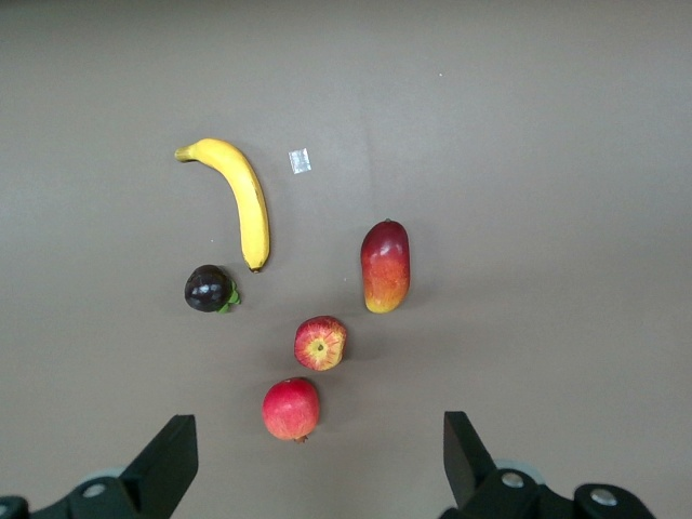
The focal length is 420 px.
(1) I'm trying to figure out which is farther from the gripper's fingertips, the elongated red-yellow fruit near (385, 262) or the small white scrap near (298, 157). Which is it?
Solution: the small white scrap
(2) From the apple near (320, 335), which vertical direction in the image leads to the small white scrap? Say up or down.
Solution: up
(3) Does the apple have to shift right to be in line with the gripper, which stays put? Write 1 for yes and 0 for no.
Solution: 1
